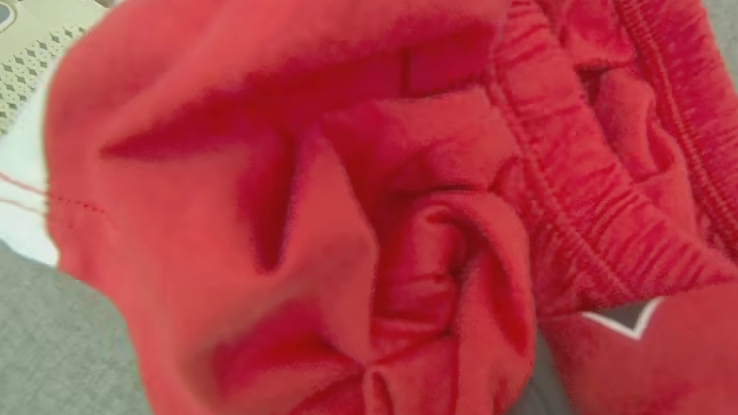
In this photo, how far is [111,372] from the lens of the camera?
0.120 meters

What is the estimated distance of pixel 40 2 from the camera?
1.678 feet

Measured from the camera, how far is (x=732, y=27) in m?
0.126

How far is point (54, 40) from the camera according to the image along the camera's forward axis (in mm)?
539

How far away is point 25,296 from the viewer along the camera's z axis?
0.440ft

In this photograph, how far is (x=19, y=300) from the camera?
13.4cm

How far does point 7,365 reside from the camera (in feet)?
0.420
